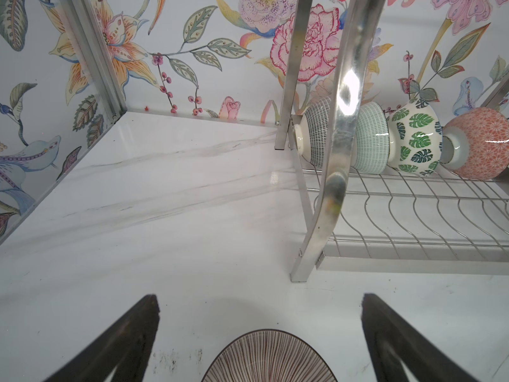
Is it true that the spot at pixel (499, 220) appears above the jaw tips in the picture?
yes

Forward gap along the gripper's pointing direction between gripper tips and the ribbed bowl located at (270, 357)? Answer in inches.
1.8

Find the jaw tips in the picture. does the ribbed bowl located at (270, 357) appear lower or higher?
lower

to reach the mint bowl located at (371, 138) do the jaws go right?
yes

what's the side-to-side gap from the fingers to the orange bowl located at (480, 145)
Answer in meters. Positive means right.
+0.346

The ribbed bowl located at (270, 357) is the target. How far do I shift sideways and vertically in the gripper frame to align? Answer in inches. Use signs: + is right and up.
+0.4, -5.0

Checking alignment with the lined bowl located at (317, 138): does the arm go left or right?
right

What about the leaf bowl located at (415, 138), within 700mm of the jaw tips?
yes

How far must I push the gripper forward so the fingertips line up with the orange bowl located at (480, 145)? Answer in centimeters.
25.7

